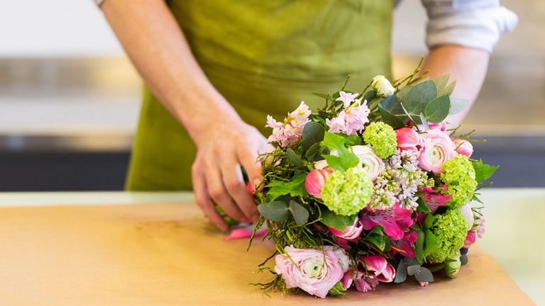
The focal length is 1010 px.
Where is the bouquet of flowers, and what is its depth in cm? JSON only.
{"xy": [369, 188], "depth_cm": 104.0}
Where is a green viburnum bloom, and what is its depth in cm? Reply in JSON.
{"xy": [458, 180], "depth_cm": 109.7}
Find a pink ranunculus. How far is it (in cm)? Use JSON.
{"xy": [311, 268], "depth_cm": 109.1}
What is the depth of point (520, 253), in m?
1.287
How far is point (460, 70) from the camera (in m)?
1.497
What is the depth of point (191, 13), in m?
1.579
